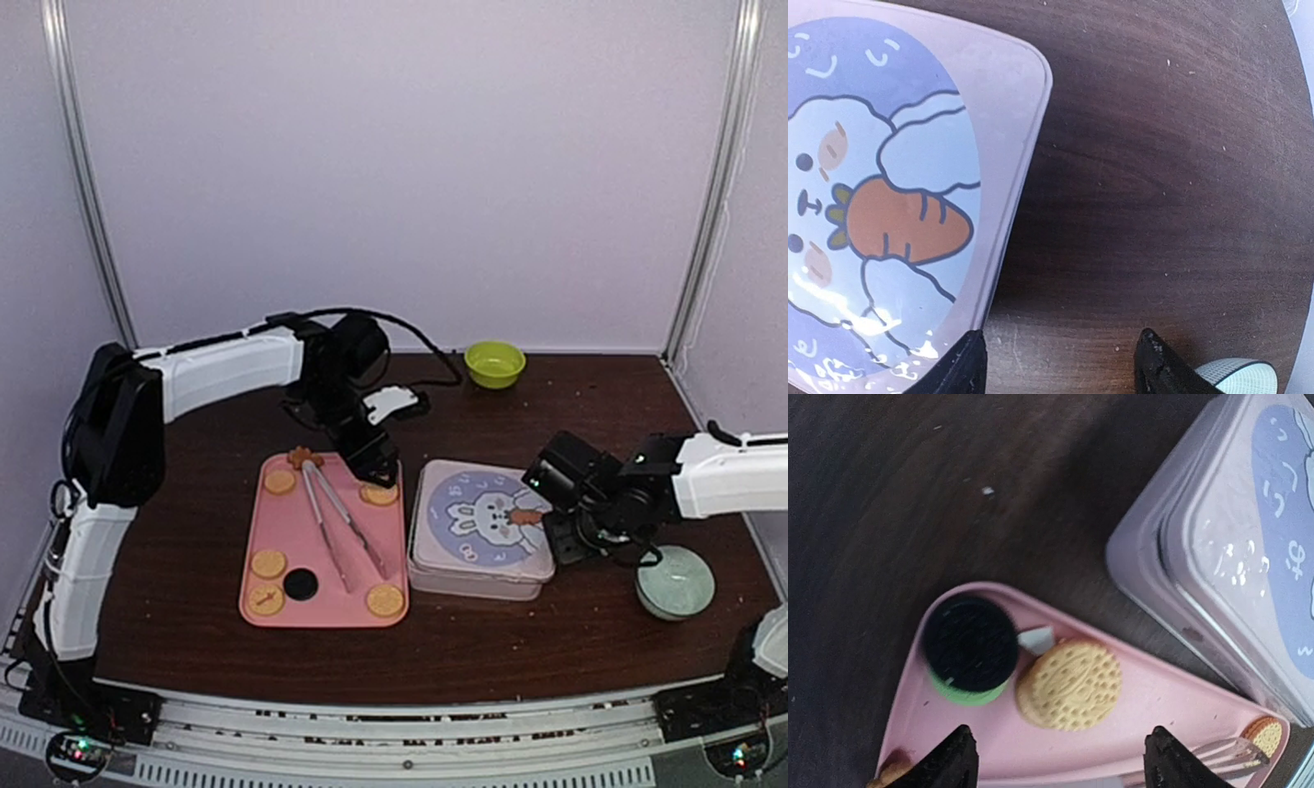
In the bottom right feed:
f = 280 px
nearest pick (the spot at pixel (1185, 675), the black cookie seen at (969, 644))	The black cookie seen at (969, 644).
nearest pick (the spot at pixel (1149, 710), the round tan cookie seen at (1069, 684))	The round tan cookie seen at (1069, 684).
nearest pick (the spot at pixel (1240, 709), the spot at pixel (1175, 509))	The spot at pixel (1175, 509).
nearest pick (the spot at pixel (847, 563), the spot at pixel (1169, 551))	The spot at pixel (1169, 551).
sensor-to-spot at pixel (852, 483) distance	122 mm.
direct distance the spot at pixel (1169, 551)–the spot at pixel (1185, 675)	97 mm.
